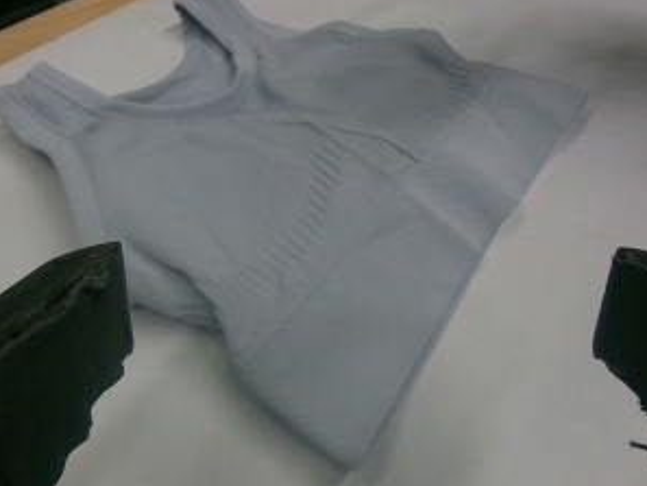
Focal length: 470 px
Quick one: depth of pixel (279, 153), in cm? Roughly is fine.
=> About 25 centimeters.
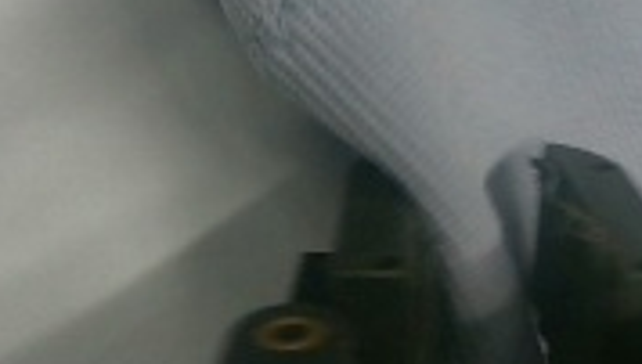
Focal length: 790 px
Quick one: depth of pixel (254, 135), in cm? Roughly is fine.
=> About 11 centimeters.
